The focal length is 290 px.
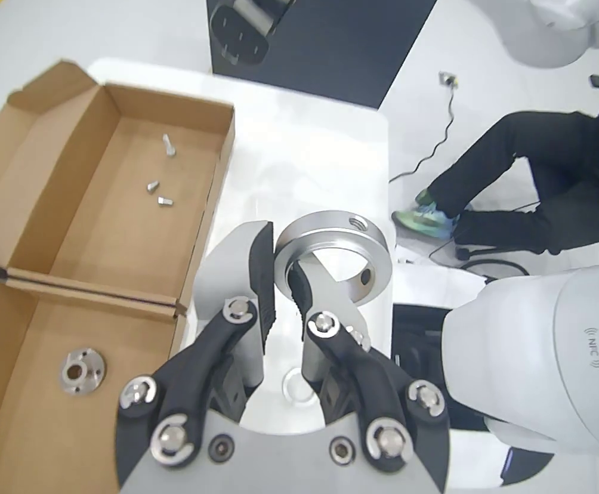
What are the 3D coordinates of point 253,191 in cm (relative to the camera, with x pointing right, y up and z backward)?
(-7.6, 9.2, -47.1)

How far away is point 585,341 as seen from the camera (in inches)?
10.87

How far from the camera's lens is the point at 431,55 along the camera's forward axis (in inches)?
74.32

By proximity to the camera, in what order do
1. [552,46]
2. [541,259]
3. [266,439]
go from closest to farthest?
[266,439] → [552,46] → [541,259]

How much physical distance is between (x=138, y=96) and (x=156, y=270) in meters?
0.28

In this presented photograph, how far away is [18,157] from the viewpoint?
44.3cm

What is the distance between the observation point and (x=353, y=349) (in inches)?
3.23

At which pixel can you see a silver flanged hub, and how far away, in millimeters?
(81, 370), 328 millimeters

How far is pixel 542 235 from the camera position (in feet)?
3.06

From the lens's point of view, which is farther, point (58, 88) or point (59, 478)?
point (58, 88)

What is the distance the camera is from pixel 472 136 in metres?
1.68

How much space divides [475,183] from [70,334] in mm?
1352

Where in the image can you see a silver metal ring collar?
[339,222]

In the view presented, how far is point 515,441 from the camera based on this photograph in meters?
0.37

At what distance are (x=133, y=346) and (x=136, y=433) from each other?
0.35 meters

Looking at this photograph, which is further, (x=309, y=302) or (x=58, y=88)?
(x=58, y=88)

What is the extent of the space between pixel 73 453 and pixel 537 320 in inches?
22.22

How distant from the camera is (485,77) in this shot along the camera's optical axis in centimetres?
191.5

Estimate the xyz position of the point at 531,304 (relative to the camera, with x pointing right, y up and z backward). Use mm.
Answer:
(276, -68, -341)
